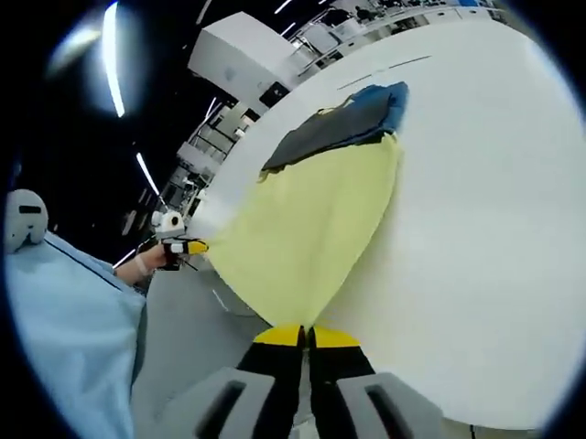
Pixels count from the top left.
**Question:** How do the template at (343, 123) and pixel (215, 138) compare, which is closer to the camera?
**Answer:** The template at (343, 123)

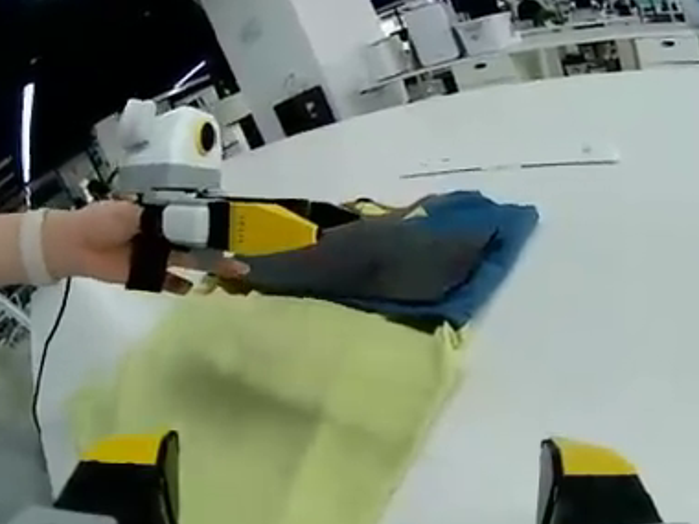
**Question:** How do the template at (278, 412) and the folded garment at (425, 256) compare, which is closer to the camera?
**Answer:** The template

